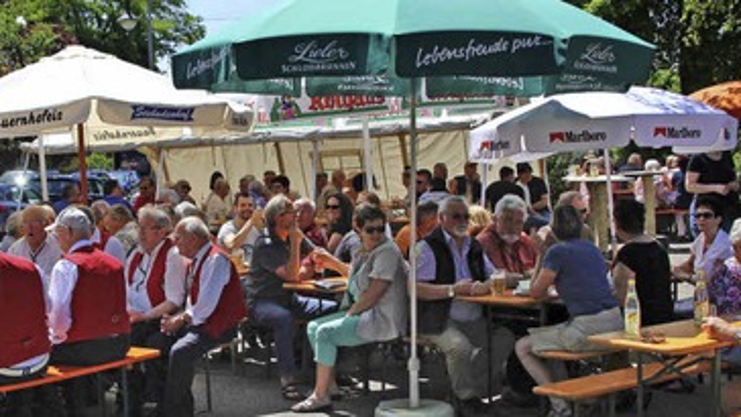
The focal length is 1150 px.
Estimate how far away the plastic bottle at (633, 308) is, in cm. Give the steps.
Endpoints: (632, 279), (632, 338)
True size ≈ 29.1 cm
Apparent size = 338 - 279 = 59 px
Depth = focal length × true size / apparent size = 1150 × 29.1 / 59 = 567.2 cm
